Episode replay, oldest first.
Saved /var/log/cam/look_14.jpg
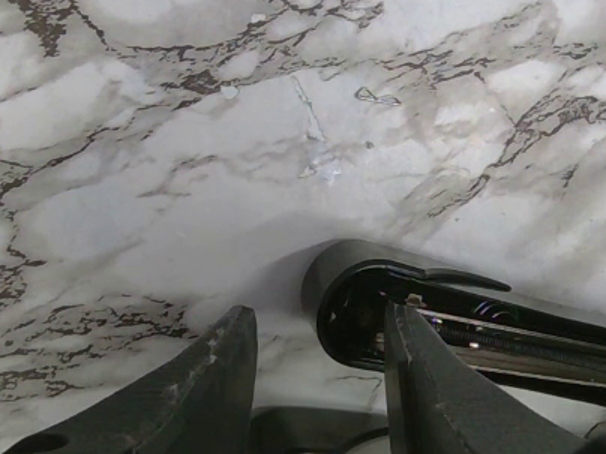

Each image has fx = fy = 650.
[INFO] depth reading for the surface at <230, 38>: 15 centimeters
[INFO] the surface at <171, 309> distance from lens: 16 centimeters
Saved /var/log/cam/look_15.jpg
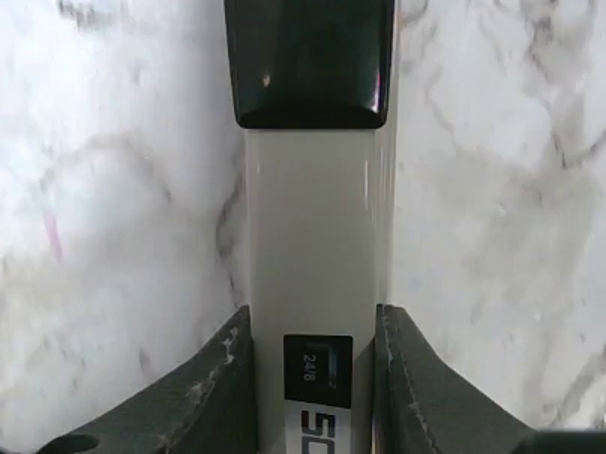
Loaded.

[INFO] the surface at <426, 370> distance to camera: 10 centimeters
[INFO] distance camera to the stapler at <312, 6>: 10 centimeters
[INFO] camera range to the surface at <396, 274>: 17 centimeters
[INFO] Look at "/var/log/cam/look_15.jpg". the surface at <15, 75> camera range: 15 centimeters
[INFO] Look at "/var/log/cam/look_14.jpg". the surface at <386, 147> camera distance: 17 centimeters
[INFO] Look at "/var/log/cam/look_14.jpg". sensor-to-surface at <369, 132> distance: 17 centimeters
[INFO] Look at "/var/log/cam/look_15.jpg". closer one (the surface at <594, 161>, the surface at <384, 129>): the surface at <384, 129>
